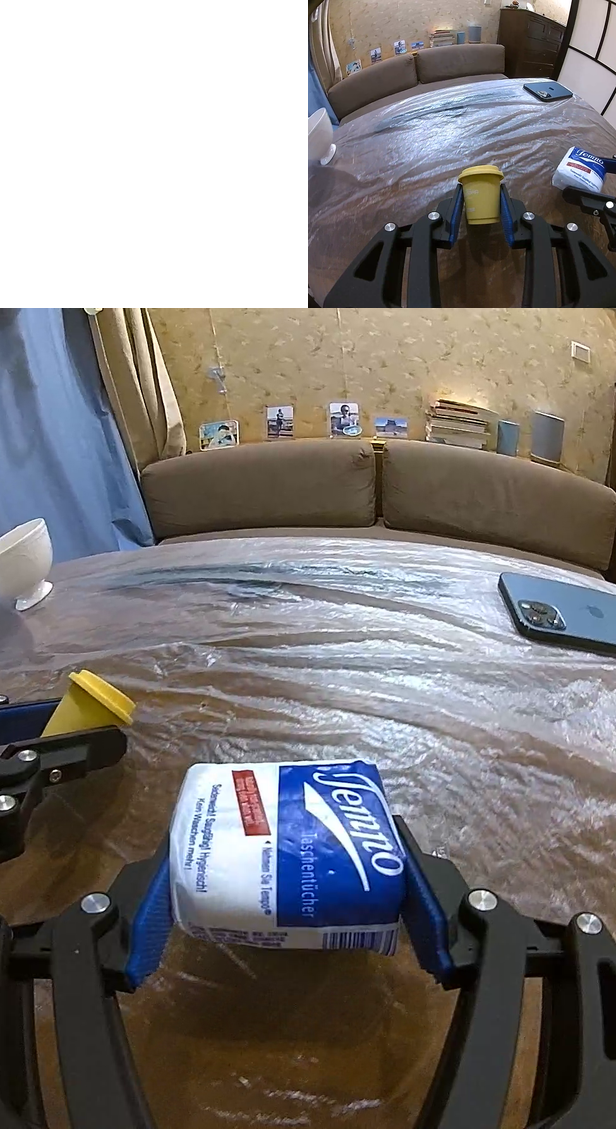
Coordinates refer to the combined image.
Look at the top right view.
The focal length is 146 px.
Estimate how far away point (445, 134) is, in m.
0.180
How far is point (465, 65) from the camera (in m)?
1.214
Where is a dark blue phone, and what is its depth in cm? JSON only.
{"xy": [548, 91], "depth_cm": 27.5}
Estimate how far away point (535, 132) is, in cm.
19.2
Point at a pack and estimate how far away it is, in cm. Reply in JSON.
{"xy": [579, 169], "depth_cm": 10.5}
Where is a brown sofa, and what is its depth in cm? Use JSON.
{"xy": [420, 71], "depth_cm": 110.1}
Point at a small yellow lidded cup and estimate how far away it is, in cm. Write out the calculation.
Pixel: (481, 197)
Edges: (479, 165), (485, 224)
Apparent size = sqrt((485 - 479)^2 + (224 - 165)^2) = 59 px
Actual size: about 4.3 cm
Depth = focal length * actual size / apparent size = 146 * 4.3 / 59 = 10.6 cm
